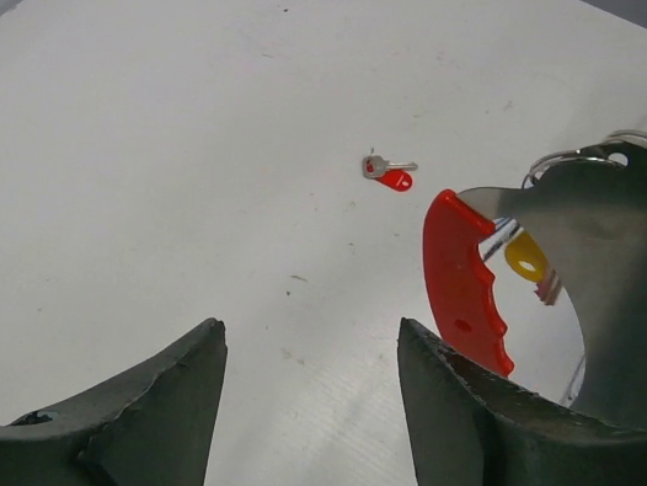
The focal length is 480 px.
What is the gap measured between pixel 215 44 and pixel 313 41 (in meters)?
0.108

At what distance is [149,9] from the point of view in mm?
563

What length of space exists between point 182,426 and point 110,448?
3.6cm

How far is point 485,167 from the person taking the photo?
18.85 inches

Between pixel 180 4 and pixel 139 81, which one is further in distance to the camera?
pixel 180 4

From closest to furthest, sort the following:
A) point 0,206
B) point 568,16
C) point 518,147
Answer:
1. point 0,206
2. point 518,147
3. point 568,16

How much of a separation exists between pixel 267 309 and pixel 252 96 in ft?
0.768

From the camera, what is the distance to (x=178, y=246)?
0.429m

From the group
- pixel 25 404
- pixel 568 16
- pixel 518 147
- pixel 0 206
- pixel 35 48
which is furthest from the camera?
pixel 568 16

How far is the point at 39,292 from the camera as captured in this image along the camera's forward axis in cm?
40.5

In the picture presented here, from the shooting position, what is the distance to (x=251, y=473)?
34.7cm

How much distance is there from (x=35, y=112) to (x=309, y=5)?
0.324 m

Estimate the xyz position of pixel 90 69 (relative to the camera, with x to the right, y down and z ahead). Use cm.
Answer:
(-25.1, -18.6, 51.9)

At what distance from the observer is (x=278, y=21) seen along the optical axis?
22.07 inches

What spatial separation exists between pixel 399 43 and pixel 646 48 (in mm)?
283

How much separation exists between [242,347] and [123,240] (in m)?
0.149

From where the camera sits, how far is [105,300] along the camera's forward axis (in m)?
0.403

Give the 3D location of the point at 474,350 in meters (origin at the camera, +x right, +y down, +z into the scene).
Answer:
(0.062, 0.044, 0.199)

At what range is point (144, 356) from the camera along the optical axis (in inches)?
15.10

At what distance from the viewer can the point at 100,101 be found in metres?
0.501

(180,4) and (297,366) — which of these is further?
(180,4)

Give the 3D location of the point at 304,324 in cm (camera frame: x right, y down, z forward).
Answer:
(-1.6, 6.8, 40.1)

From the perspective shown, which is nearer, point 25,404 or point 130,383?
point 130,383
